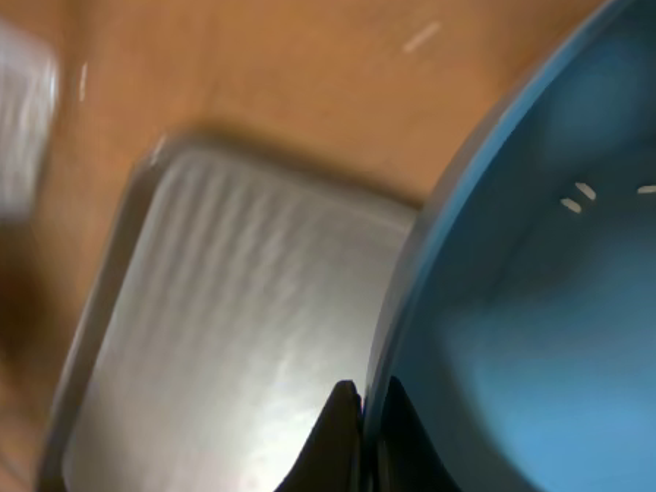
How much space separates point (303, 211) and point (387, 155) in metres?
0.065

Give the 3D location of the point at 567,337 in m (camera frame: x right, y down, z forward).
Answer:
(0.059, 0.023, 0.114)

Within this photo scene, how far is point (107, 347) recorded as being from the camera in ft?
1.150

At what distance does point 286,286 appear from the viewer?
316 mm

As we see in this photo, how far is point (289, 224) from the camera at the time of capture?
1.031 feet

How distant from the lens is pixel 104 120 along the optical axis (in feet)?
1.161

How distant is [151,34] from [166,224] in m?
0.137

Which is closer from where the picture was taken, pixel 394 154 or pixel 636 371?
pixel 636 371

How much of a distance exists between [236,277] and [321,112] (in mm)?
124

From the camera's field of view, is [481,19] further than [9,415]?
No

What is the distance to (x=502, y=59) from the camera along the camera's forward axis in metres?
0.286

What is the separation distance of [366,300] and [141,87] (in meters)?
0.222

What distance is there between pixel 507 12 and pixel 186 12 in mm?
217

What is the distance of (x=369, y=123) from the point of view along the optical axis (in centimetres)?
30.6

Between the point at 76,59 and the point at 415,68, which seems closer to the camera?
the point at 415,68

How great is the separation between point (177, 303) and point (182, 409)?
7.3 centimetres

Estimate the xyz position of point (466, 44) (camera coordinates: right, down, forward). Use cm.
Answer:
(8.6, -12.6, 29.1)

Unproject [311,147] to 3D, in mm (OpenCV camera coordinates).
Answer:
(-11, -65, 315)

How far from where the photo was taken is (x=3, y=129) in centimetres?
35.6

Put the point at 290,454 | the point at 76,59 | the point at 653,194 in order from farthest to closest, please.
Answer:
1. the point at 76,59
2. the point at 290,454
3. the point at 653,194

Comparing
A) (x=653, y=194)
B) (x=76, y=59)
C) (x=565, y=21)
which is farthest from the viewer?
(x=76, y=59)

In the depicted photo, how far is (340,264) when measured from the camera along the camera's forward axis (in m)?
0.307

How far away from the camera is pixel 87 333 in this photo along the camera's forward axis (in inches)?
13.97
